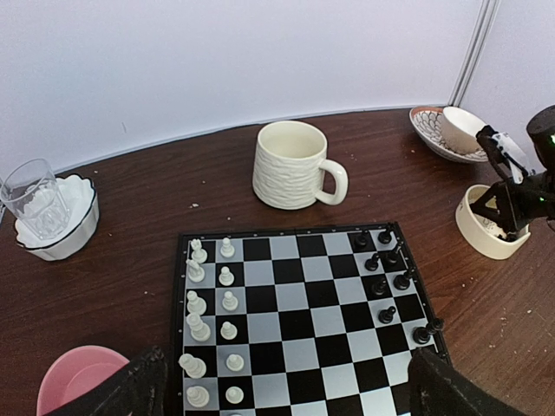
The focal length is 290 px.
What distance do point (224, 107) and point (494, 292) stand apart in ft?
1.804

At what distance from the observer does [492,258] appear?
0.362 meters

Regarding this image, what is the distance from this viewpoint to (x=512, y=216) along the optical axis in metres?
0.293

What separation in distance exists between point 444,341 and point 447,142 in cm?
40.5

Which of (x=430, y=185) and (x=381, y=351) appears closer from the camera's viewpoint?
(x=381, y=351)

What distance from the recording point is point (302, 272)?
0.316 meters

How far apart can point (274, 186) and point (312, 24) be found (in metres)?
0.338

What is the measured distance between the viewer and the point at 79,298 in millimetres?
282

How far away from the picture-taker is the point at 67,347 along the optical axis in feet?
0.790

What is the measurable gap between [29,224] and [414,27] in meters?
0.815

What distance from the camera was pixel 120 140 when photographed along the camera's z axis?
476 mm

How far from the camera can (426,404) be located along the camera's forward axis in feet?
0.249

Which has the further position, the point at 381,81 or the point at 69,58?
the point at 381,81

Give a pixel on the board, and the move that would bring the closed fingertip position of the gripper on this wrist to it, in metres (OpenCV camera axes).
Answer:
(295, 325), offset (0.009, 0.054, 0.181)

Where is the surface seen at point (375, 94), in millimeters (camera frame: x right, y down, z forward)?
(218, -293, 638)

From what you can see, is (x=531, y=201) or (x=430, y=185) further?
(x=430, y=185)

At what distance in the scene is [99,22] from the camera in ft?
1.034

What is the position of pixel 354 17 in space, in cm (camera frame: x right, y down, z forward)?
(13.6, -39.3, 47.5)
